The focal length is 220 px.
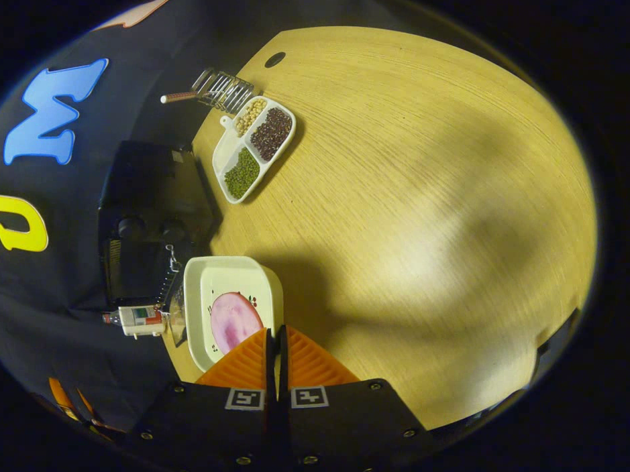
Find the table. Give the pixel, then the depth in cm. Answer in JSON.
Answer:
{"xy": [412, 196], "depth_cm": 14.7}

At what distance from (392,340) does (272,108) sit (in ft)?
1.038

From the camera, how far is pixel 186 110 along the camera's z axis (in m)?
0.355

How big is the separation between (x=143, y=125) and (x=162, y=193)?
0.924 ft

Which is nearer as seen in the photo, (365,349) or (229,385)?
(229,385)

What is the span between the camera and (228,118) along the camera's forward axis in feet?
0.952

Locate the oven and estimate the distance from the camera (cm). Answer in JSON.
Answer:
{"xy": [147, 222], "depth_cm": 22.5}

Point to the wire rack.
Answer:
(223, 90)

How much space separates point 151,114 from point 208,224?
353 millimetres

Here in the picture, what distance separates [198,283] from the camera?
22.7 cm

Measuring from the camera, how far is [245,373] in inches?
3.11

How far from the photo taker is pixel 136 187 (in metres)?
0.218

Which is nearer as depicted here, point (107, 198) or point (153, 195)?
point (107, 198)

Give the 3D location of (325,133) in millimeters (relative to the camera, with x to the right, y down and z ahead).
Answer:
(15, -119, 198)

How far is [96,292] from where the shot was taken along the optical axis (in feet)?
1.604

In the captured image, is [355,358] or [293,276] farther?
[293,276]

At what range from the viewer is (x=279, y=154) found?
23.3cm

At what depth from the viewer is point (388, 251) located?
15.8cm

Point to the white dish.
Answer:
(231, 306)

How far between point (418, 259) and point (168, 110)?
1.824 feet

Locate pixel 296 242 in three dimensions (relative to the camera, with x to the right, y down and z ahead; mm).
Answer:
(-19, 7, 218)
